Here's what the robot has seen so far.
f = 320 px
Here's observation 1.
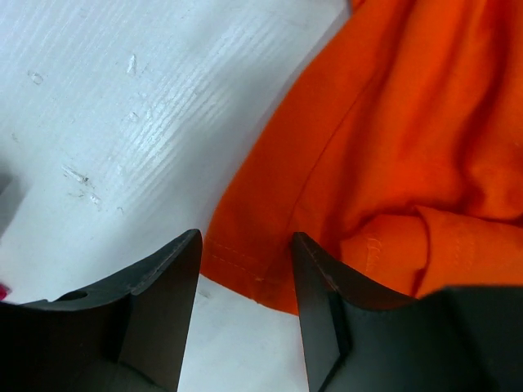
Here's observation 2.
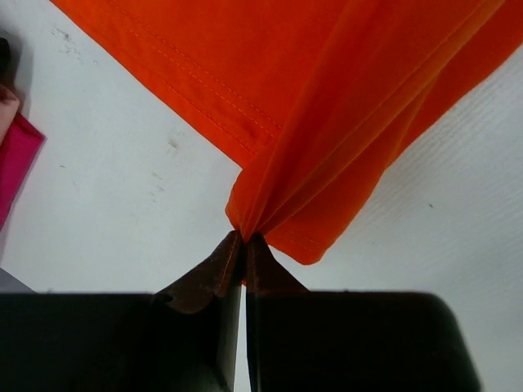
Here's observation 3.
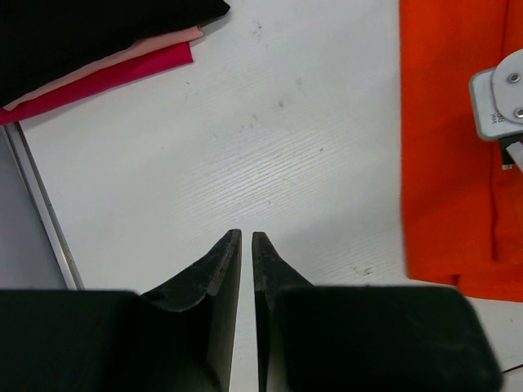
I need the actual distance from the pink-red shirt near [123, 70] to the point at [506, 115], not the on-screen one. 33.1 cm
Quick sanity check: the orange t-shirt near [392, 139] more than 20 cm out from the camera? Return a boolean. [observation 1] false
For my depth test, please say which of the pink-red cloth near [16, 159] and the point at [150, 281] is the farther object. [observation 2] the point at [150, 281]
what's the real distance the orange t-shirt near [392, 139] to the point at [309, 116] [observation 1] 3.5 cm
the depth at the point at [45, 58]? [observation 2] 19.5 cm
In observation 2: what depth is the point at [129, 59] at 17.9 cm
